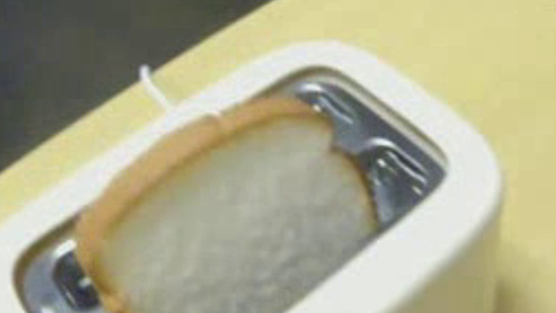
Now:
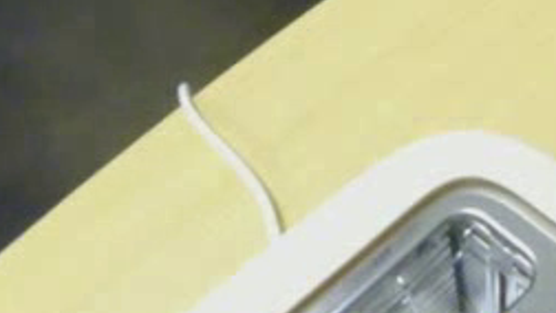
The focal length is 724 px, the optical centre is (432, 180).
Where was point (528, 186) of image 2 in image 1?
[367, 78]
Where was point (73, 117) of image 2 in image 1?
[51, 103]
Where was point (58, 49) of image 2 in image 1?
[45, 41]
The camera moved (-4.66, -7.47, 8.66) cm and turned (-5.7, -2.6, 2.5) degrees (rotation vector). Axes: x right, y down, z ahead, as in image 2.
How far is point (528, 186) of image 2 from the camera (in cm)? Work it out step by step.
Match in image 1: (367, 78)
Lens distortion: too large to triangulate
Depth by eye ≈ 18.5 cm
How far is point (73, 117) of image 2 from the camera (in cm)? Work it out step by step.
Match in image 1: (51, 103)
Lens distortion: too large to triangulate
Depth by eye ≈ 56.4 cm
